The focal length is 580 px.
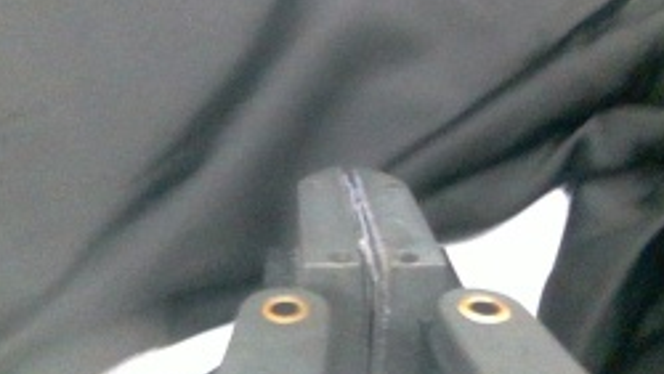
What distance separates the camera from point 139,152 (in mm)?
129

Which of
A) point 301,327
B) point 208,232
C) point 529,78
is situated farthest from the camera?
point 529,78

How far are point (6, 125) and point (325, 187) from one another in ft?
0.287

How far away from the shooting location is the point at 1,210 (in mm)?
127

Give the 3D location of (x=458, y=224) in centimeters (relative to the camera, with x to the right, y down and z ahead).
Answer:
(2.2, 0.7, 10.6)

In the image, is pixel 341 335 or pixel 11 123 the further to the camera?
pixel 11 123

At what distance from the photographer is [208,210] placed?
0.361 ft

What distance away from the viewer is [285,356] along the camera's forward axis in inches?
2.46

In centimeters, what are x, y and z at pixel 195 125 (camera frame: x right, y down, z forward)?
(-3.3, -1.5, 13.7)

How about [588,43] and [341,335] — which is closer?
[341,335]

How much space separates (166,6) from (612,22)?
112mm

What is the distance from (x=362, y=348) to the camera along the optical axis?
80mm

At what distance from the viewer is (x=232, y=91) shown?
0.450 ft

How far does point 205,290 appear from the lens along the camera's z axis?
10.7cm

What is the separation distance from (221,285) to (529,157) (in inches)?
2.48

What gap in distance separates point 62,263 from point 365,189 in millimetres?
62

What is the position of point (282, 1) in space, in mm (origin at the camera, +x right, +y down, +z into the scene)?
(-13, -49, 149)

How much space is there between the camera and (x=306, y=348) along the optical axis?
2.51 inches

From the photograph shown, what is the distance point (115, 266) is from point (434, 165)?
62 millimetres

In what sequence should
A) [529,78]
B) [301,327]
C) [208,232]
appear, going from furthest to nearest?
[529,78] > [208,232] > [301,327]

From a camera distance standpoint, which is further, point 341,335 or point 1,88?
point 1,88

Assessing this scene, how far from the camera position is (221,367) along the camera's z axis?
6.1 centimetres
